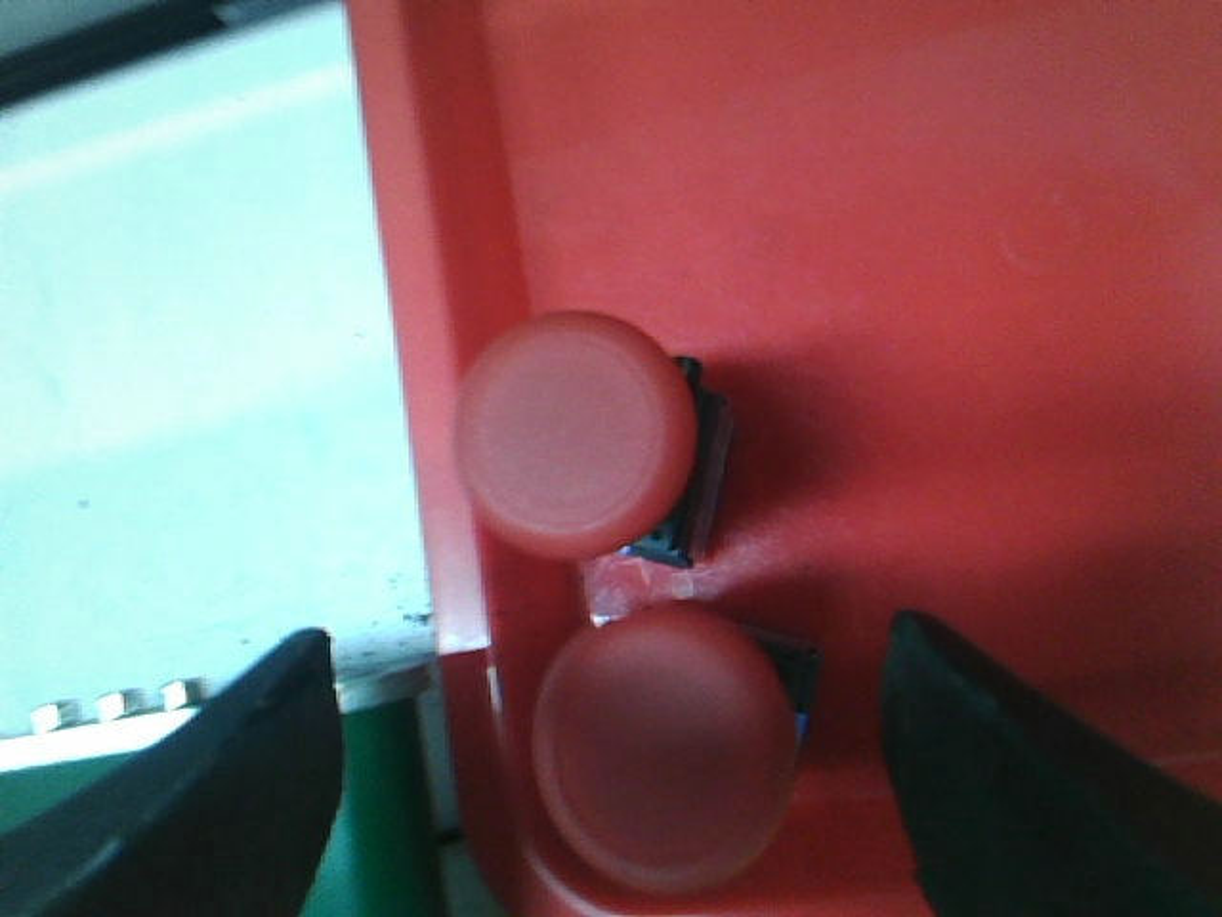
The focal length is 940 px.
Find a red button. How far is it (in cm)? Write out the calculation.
Position in the image: (575, 405)
Endpoints: (576, 314), (576, 556)
Apparent span = 556 - 314 = 242 px
Real span ≈ 3.7 cm
Depth = focal length * real span / apparent span = 940 * 3.7 / 242 = 14.4 cm
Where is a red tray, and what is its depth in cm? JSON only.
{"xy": [923, 228], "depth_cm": 21.0}
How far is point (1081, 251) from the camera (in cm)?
20.1
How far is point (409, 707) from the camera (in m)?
0.16
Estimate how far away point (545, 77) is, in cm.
23.5
